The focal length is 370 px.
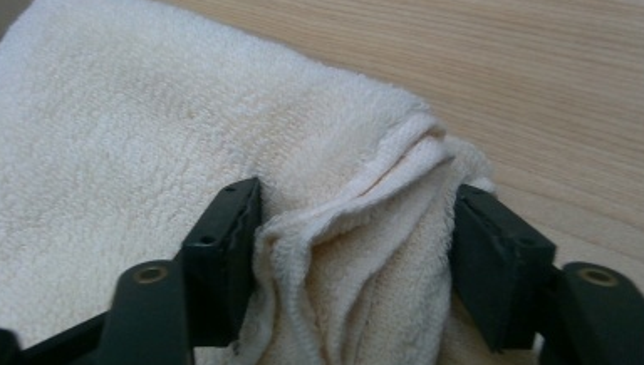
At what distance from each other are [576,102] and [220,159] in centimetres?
11.2

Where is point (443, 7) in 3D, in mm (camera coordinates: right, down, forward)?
(49, -71, 147)

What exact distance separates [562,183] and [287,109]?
8.4cm

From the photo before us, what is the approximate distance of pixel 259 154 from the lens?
9.4 centimetres

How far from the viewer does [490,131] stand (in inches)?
4.76

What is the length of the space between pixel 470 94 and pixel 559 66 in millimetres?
30

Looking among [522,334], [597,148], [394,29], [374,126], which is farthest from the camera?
[394,29]

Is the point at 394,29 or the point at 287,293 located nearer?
the point at 287,293

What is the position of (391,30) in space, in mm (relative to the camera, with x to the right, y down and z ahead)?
(29, -62, 149)

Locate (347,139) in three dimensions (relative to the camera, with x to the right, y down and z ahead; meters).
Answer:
(0.006, -0.010, 0.089)

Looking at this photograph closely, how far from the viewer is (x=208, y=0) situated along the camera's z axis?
19.1 cm

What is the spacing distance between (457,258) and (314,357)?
4.0 centimetres

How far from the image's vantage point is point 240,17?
178 millimetres

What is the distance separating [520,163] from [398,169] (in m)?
0.053

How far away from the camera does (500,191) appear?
10.9cm

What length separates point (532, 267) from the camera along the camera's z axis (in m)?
0.064

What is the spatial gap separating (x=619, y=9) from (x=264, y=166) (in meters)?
0.134

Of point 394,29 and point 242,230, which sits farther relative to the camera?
point 394,29

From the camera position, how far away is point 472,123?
12.4 cm

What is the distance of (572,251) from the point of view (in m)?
0.100

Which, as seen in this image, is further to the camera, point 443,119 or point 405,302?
point 443,119

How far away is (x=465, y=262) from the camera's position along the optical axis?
3.23 inches

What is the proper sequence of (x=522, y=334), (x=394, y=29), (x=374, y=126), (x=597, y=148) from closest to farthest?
(x=522, y=334) → (x=374, y=126) → (x=597, y=148) → (x=394, y=29)
